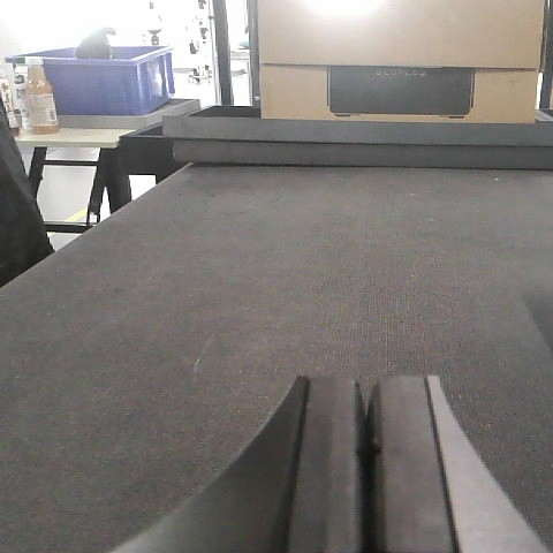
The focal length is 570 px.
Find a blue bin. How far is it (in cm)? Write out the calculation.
Pixel: (131, 83)
Edges: (90, 59), (90, 114)
Span in pixels = 114 - 59 = 55 px
True span ≈ 13.7 cm
Distance from the camera = focal length · true span / span in pixels = 570 · 13.7 / 55 = 142.0 cm
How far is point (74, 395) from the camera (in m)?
0.37
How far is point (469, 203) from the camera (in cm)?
78.0
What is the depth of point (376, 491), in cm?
7.6
